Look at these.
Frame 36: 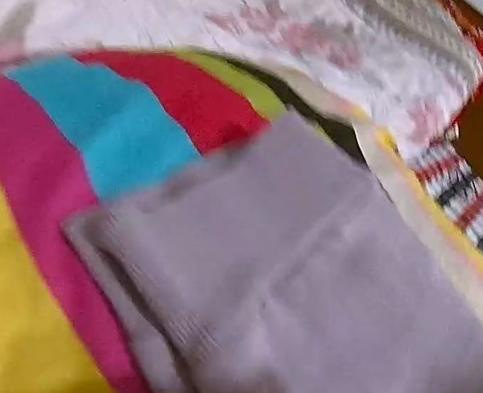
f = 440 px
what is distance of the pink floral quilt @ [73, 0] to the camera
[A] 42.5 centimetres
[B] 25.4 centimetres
[A] 42.5 centimetres
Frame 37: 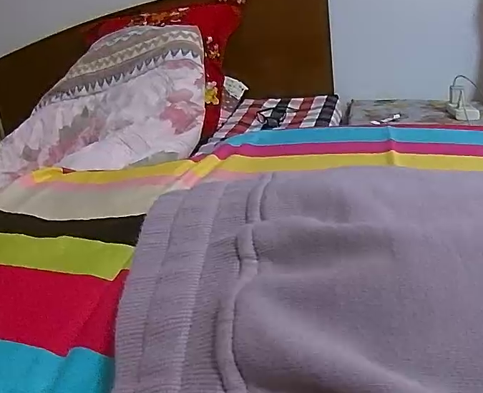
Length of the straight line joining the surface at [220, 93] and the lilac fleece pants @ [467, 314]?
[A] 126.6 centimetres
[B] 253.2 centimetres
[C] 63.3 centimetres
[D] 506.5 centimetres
[A] 126.6 centimetres
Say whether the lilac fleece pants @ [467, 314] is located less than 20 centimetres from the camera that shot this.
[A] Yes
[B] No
[A] Yes
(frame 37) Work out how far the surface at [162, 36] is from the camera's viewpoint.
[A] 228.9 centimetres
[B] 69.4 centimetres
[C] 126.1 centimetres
[C] 126.1 centimetres
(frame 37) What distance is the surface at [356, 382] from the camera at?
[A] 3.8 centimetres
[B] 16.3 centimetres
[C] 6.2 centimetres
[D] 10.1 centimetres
[D] 10.1 centimetres
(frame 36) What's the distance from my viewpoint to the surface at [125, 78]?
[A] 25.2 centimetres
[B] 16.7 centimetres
[A] 25.2 centimetres
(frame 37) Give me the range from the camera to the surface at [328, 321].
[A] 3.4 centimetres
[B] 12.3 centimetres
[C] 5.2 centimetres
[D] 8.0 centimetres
[B] 12.3 centimetres
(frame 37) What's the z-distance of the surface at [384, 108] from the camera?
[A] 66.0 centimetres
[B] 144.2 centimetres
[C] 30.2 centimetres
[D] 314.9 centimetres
[B] 144.2 centimetres
